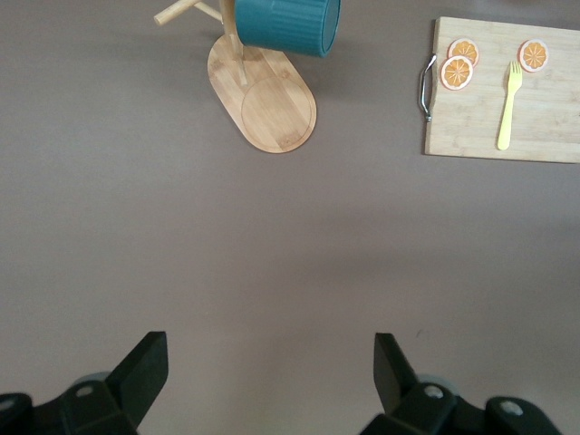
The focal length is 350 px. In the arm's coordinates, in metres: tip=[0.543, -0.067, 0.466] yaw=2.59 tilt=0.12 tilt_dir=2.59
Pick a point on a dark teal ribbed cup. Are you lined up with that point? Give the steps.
Dark teal ribbed cup: pixel (296, 26)
Where the gripper would land: (254, 233)
Error right in the image ≈ 0.048 m
Error up in the image ≈ 0.249 m
Image right, in the arm's axes = (cos(yaw), sin(yaw)) = (cos(2.59), sin(2.59)) = (-0.852, 0.524)
Image up, in the arm's axes = (-sin(yaw), cos(yaw)) = (-0.524, -0.852)
Move = error right · image right + error up · image up = 0.048 · (-0.852, 0.524) + 0.249 · (-0.524, -0.852) = (-0.171, -0.187) m
New position = tip + move = (0.543, -0.067) + (-0.171, -0.187) = (0.372, -0.254) m
Distance to move = √((-0.171)² + (-0.187)²) = 0.253 m
Lined up (within 0.02 m)? 0.253 ≥ 0.02, so no
